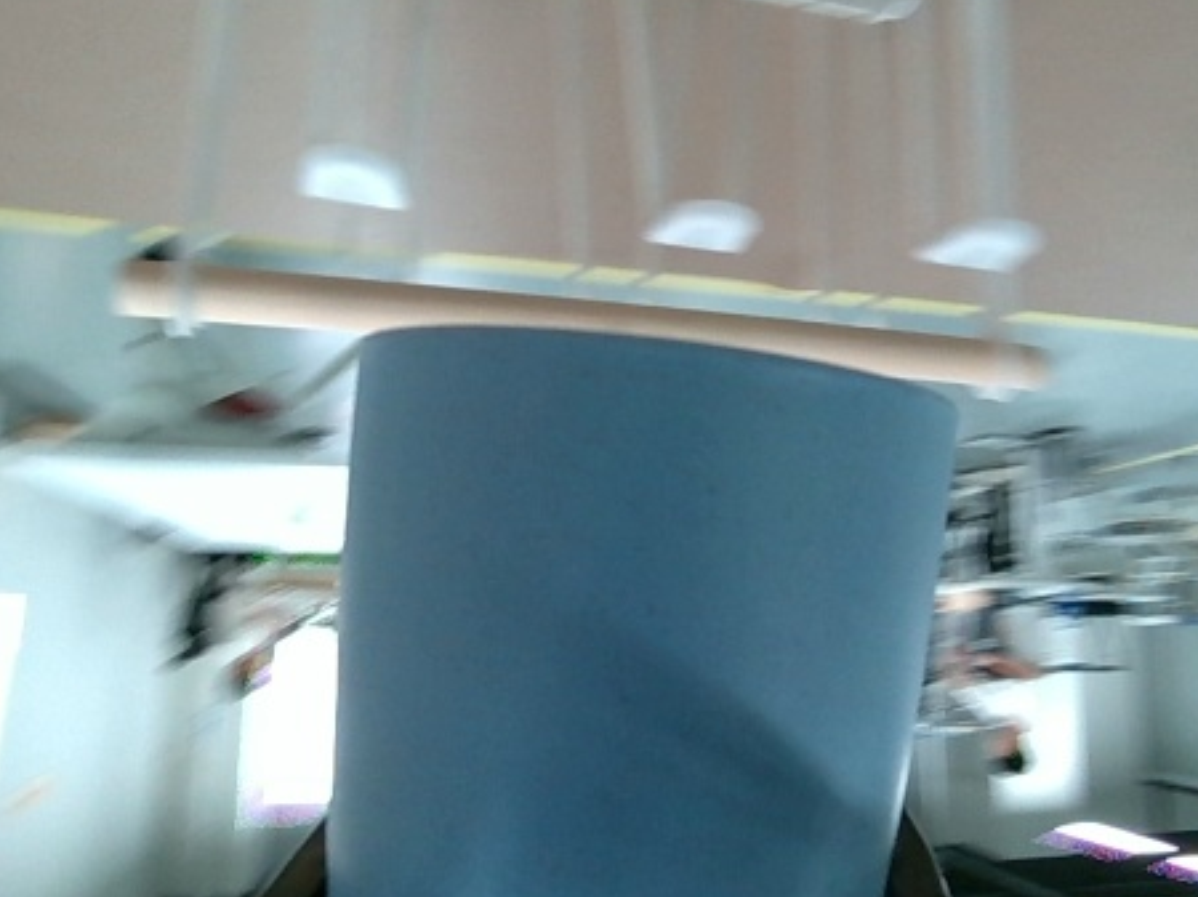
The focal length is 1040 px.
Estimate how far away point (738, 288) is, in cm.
74.8
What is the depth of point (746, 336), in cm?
28.7
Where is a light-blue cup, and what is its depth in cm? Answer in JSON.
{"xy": [640, 568], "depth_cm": 9.7}
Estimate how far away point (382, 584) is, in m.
0.107
